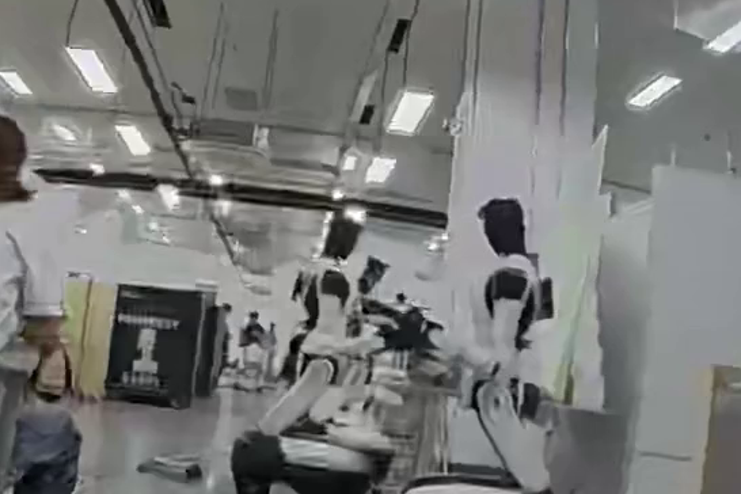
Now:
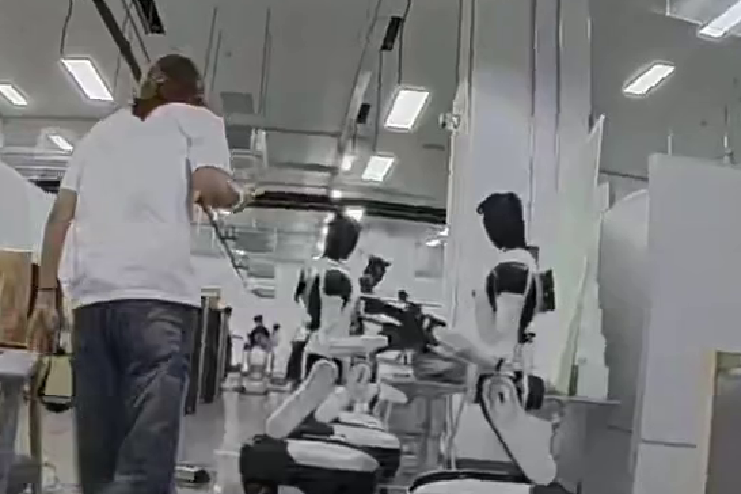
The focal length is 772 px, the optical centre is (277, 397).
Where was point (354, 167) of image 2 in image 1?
[357, 168]
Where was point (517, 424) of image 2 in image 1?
[511, 430]
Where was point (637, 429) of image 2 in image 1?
[631, 440]
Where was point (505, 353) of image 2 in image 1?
[501, 359]
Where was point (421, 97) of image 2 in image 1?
[425, 100]
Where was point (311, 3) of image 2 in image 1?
[319, 3]
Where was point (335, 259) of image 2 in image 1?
[334, 259]
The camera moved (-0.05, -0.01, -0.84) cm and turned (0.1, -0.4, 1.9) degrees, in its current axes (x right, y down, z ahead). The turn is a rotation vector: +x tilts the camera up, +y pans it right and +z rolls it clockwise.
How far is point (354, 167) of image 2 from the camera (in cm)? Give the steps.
Match in image 1: (357, 168)
Lens distortion: small
Corrected for the turn = (357, 168) rotated by (-0.1, 0.4, -1.9) degrees = (355, 167)
Parallax in x = 355 − 354 = 1 px, too small to triangulate
Depth by eye ≈ 765.1 cm
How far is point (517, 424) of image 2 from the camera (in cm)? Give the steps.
Match in image 1: (511, 430)
Lens distortion: too large to triangulate
Depth by eye ≈ 304.3 cm
